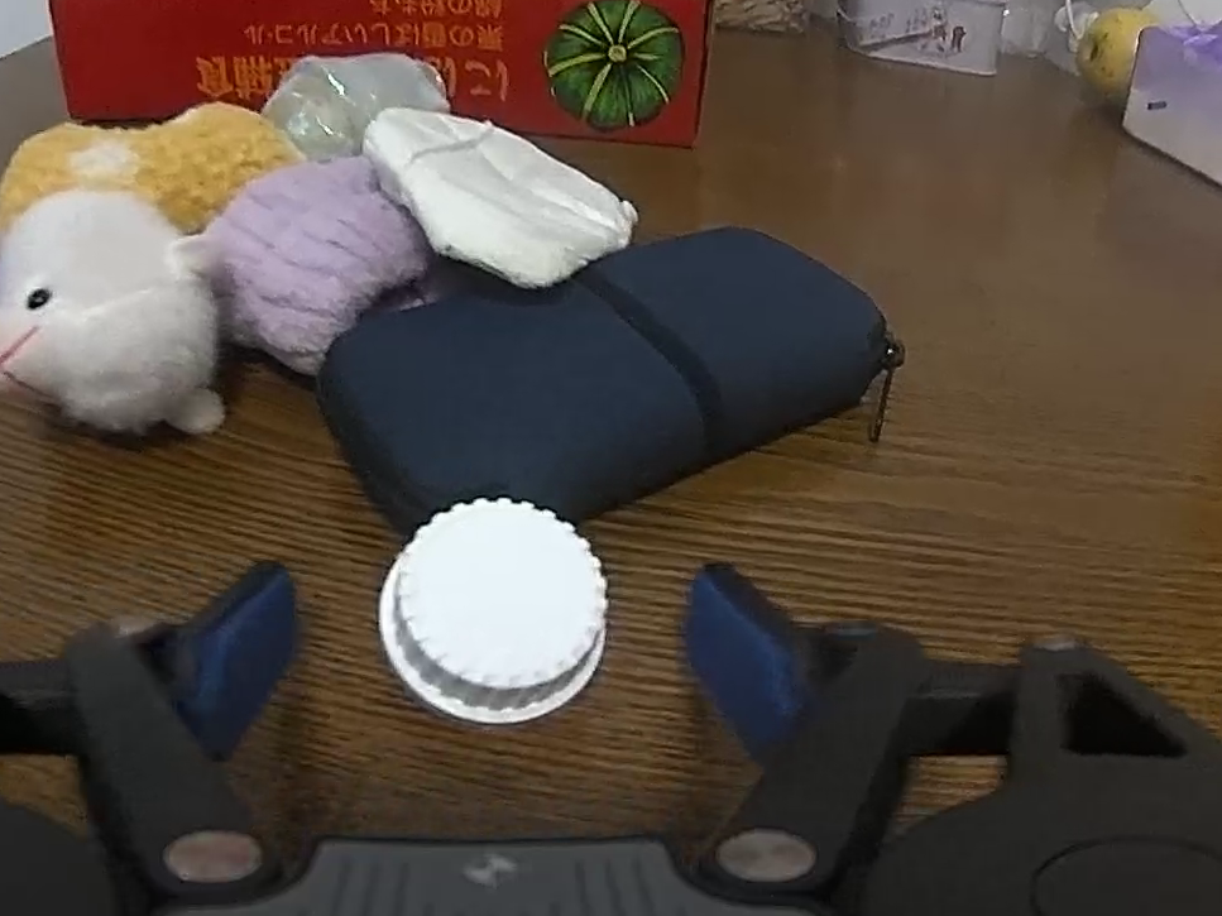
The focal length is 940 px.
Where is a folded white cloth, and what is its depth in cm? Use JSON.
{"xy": [493, 201], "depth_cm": 22.8}
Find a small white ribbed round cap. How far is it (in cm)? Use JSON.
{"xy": [496, 608], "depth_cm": 15.3}
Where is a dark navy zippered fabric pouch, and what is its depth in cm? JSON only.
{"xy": [607, 372], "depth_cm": 20.2}
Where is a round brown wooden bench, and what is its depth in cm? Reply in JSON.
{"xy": [1062, 359], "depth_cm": 25.4}
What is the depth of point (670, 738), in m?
0.154
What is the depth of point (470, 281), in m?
0.238
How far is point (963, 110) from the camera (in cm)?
46.6
